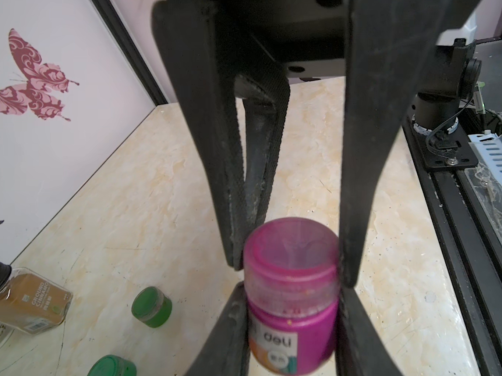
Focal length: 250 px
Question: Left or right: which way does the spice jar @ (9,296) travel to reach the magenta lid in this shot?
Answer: right

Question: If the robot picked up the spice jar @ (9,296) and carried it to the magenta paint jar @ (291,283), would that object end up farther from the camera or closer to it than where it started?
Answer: closer

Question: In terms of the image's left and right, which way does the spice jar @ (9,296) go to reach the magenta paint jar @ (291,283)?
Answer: right

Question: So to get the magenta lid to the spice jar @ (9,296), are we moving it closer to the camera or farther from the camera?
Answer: farther

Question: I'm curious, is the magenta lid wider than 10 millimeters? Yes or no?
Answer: Yes

